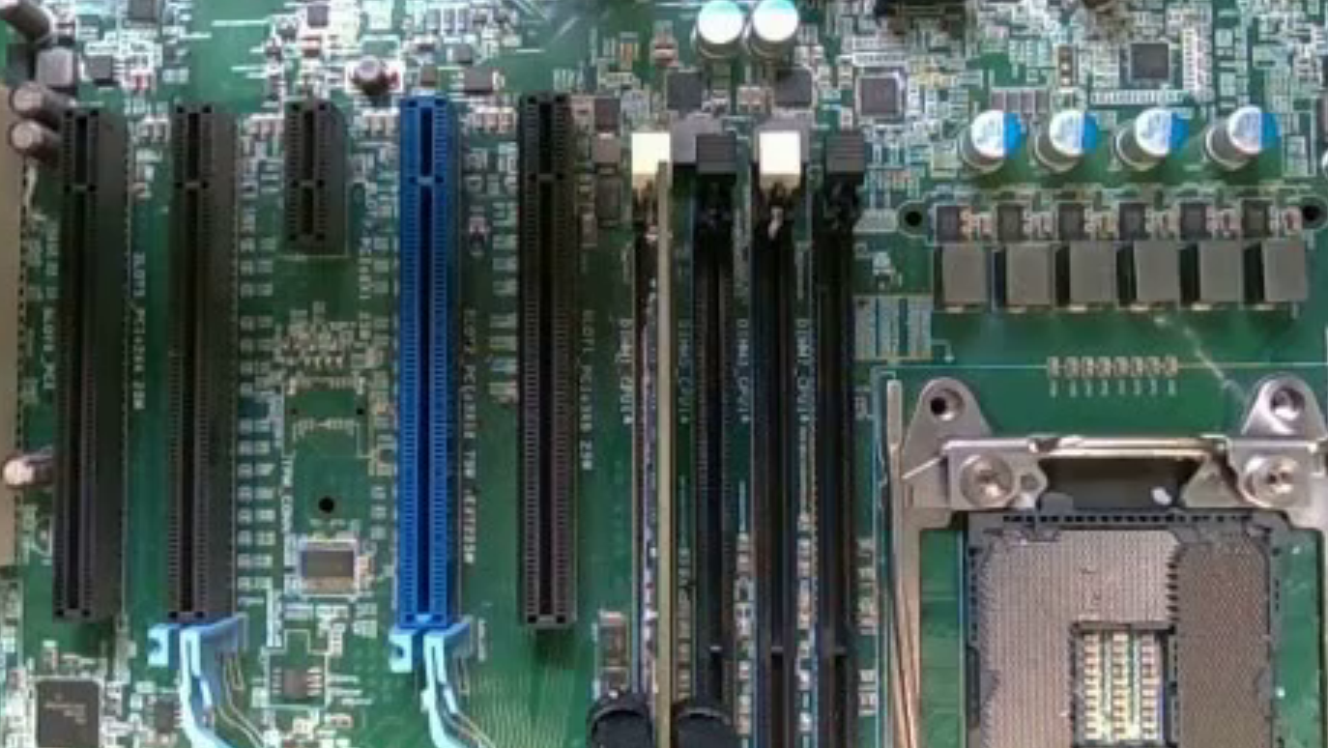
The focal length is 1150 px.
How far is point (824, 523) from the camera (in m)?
0.192
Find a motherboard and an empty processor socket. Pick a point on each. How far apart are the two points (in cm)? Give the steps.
Motherboard: pixel (332, 18), depth ≈ 20.6 cm
Empty processor socket: pixel (1132, 668), depth ≈ 18.8 cm
Gap across the image ≈ 17.7 cm
Depth gap = 20.6 - 18.8 = 1.8 cm
Total distance = √(gap across the image² + depth gap²) = √(17.7² + 1.8²) = 17.8 cm
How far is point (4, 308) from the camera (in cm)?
20.1
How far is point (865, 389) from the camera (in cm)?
19.4
